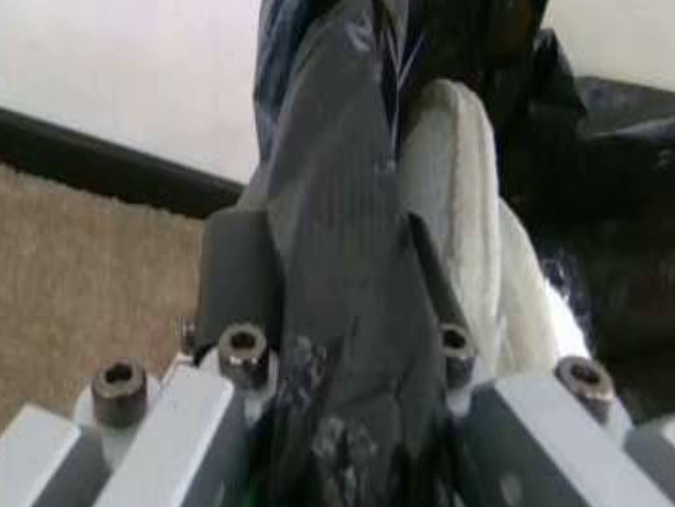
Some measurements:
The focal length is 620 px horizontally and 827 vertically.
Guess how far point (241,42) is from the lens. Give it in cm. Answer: 47.6 cm
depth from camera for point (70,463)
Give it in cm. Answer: 8.1 cm
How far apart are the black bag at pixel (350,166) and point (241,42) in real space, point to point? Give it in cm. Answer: 38.9 cm
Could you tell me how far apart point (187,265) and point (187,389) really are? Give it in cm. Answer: 53.4 cm
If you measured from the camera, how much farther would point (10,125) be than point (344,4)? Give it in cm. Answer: 36.4 cm
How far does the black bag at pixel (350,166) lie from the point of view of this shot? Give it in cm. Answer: 11.2 cm
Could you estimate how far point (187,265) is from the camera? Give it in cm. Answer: 60.7 cm
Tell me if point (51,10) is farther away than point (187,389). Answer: yes
